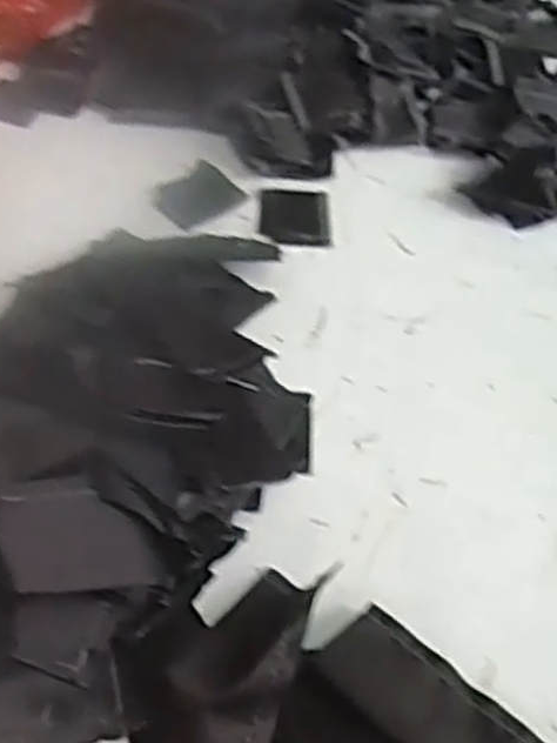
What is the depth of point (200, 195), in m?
0.615
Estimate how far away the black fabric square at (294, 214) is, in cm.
60.9
